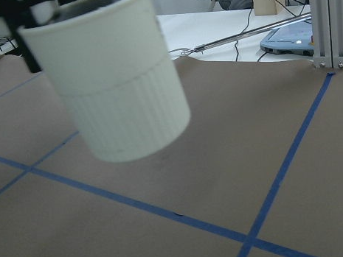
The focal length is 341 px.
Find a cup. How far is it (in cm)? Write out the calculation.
Pixel: (117, 87)
Endpoints: (59, 96), (170, 57)
Size in the image = √((170 - 59)² + (96 - 57)²) = 118 px
Physical size ≈ 8.0 cm
Depth = focal length × physical size / size in the image = 341 × 8.0 / 118 = 23.1 cm
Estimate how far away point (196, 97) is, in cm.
64.1
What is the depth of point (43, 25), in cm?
22.1
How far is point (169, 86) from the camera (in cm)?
25.1
